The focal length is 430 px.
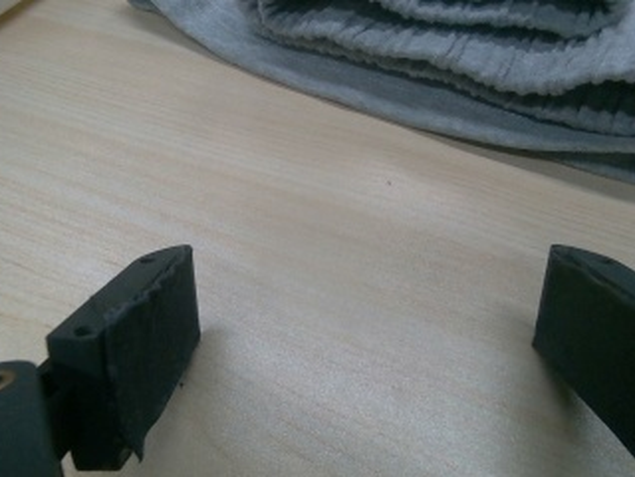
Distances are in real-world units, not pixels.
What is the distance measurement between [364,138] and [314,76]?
0.125 feet

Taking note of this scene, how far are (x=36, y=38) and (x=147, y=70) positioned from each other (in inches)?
2.47

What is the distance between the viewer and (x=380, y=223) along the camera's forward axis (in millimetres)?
140

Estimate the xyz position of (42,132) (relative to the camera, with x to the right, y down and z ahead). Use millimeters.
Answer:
(-106, -41, 167)

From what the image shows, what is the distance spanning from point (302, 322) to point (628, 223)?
110mm

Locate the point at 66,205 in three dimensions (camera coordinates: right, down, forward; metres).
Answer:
(-0.085, -0.011, 0.146)

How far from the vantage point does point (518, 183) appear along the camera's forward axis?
148 mm

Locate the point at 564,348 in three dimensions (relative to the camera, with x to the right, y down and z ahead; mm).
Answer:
(50, 22, 86)

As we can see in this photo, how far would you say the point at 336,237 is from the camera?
0.450 ft

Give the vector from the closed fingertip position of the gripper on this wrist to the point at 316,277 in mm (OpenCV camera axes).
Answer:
(-11, 3, 17)

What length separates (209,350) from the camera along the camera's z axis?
4.38 inches

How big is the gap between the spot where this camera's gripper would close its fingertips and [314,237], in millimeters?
29

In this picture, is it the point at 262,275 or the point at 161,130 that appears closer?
the point at 262,275

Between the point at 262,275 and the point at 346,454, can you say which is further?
the point at 262,275

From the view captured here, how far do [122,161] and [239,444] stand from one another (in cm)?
10.7

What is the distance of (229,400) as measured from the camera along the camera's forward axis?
11.0 cm

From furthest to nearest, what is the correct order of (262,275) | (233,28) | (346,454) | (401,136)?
(233,28) → (401,136) → (262,275) → (346,454)

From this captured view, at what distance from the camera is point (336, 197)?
0.146 m

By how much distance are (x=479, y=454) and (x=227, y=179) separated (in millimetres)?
112

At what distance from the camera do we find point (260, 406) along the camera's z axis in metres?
0.109

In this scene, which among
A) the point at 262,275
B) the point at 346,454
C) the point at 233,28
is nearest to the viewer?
the point at 346,454

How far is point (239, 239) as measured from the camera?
0.451 feet

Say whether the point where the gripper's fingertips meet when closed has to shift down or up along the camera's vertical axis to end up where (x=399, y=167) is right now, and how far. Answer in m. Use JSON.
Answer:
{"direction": "up", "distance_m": 0.034}

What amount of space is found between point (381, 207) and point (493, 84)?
6.3 centimetres

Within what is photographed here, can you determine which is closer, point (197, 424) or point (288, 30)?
point (197, 424)

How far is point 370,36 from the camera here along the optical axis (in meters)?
0.169

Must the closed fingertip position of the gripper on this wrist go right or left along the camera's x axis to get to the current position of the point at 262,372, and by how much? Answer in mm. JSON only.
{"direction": "left", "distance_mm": 26}
